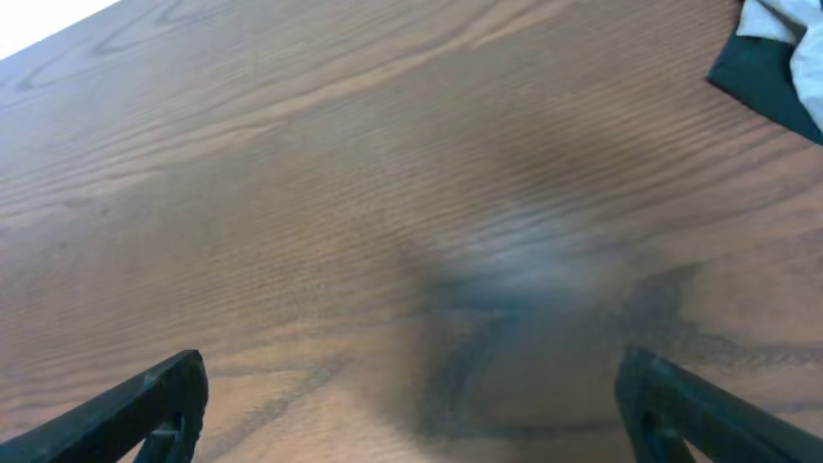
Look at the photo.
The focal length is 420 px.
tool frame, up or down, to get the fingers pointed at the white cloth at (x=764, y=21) up
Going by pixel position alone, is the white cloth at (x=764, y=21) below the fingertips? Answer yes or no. no
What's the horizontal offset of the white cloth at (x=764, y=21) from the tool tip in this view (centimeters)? right by 17cm
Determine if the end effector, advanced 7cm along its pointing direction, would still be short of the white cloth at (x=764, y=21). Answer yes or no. yes
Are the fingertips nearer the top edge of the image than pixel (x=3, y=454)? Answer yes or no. yes
